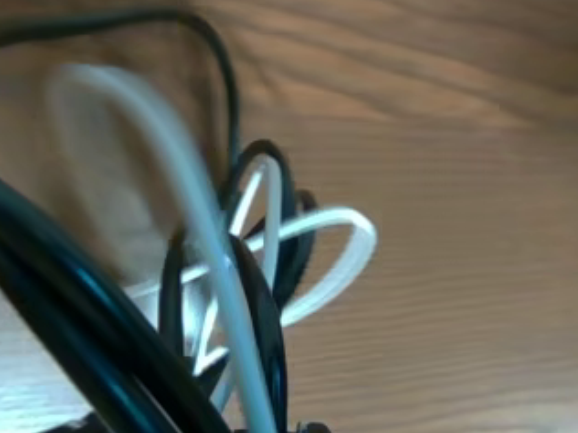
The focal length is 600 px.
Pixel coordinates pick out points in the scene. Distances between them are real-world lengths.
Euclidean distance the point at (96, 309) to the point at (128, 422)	1.4 cm.
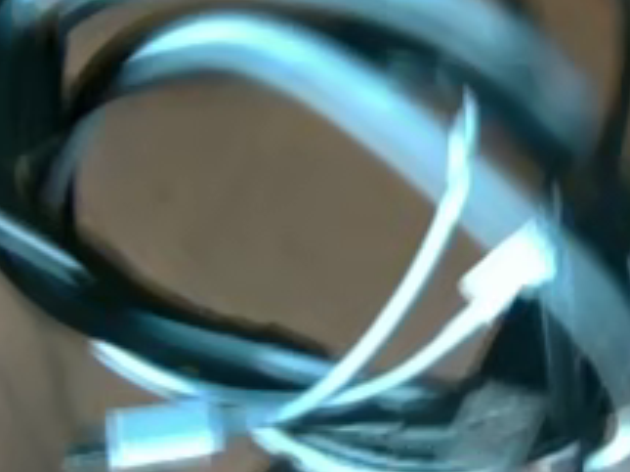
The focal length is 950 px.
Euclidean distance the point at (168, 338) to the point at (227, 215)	22.5 cm.
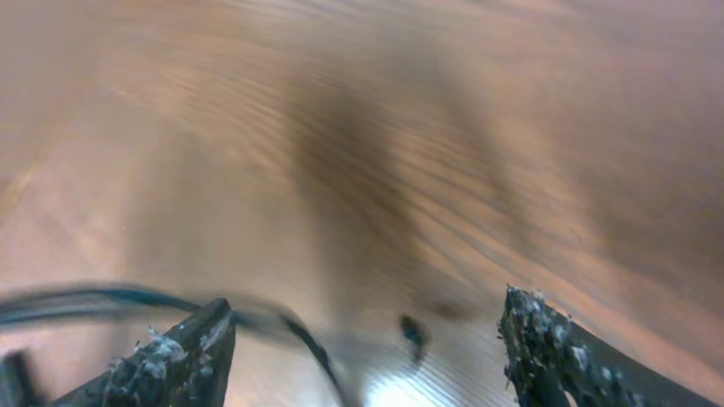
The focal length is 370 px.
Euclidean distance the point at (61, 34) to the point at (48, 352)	58.8 cm.
